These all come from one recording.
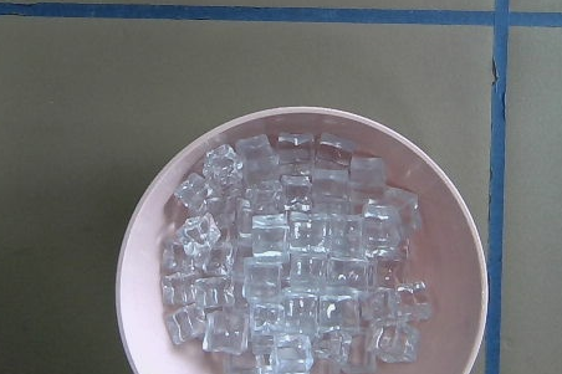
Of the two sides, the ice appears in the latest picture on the left.
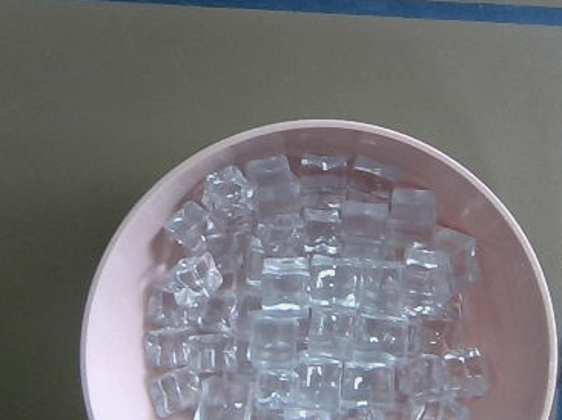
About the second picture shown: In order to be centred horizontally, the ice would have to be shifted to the right.
